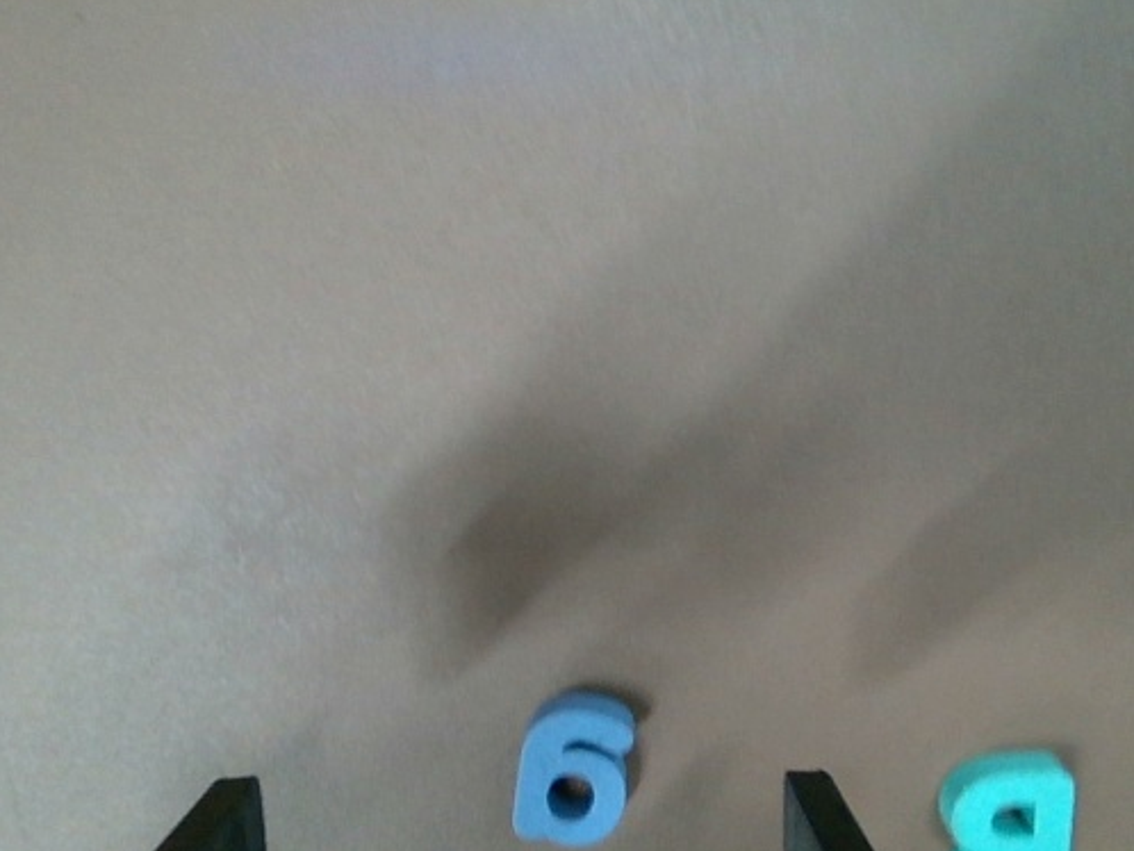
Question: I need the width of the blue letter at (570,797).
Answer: around 0.022m

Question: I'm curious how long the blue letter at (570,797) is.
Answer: around 0.034m

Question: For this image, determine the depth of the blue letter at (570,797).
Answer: around 0.194m

